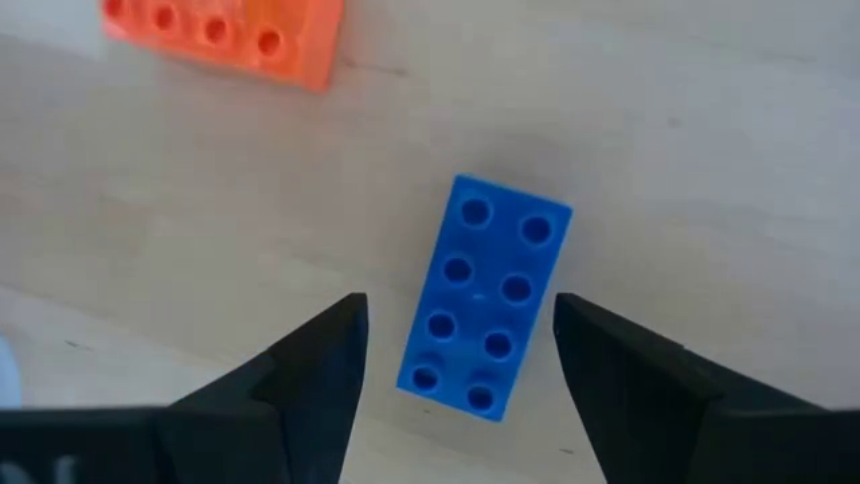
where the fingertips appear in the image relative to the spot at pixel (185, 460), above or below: Above
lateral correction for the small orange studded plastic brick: Left
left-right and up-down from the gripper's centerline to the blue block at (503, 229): Right 0.9 cm; up 1.8 cm
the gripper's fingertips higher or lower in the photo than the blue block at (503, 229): Lower
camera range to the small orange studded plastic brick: 12.5 cm
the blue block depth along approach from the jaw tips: 1.2 cm
